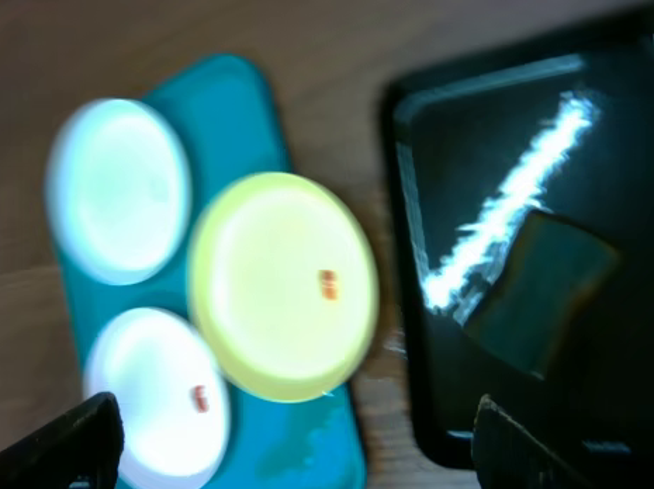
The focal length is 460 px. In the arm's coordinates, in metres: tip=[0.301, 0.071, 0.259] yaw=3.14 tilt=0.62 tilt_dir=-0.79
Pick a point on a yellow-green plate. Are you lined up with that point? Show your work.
Yellow-green plate: pixel (277, 287)
Going straight down, the gripper lands at: (461, 297)
Gap right in the image ≈ -0.150 m
Gap up in the image ≈ 0.002 m
Image right, in the arm's axes = (cos(yaw), sin(yaw)) = (cos(3.14), sin(3.14)) = (-1.000, 0.002)
Image up, in the arm's axes = (-sin(yaw), cos(yaw)) = (-0.002, -1.000)
Move = gap right × image right + gap up × image up = -0.150 × (-1.000, 0.002) + 0.002 × (-0.002, -1.000) = (0.150, -0.002) m
New position = tip + move = (0.301, 0.071) + (0.150, -0.002) = (0.451, 0.069) m
Distance to move = √(0.150² + (-0.002)²) = 0.150 m
Lined up (within 0.02 m)? 0.150 ≥ 0.02, so no
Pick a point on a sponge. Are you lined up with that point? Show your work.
Sponge: pixel (547, 287)
Going straight down, the gripper lands at: (461, 297)
Gap right in the image ≈ 0.055 m
Gap up in the image ≈ 0.009 m
Image right, in the arm's axes = (cos(yaw), sin(yaw)) = (cos(3.14), sin(3.14)) = (-1.000, 0.002)
Image up, in the arm's axes = (-sin(yaw), cos(yaw)) = (-0.002, -1.000)
Move = gap right × image right + gap up × image up = 0.055 × (-1.000, 0.002) + 0.009 × (-0.002, -1.000) = (-0.055, -0.009) m
New position = tip + move = (0.301, 0.071) + (-0.055, -0.009) = (0.246, 0.062) m
Distance to move = √((-0.055)² + (-0.009)²) = 0.056 m
Lined up (within 0.02 m)? 0.056 ≥ 0.02, so no
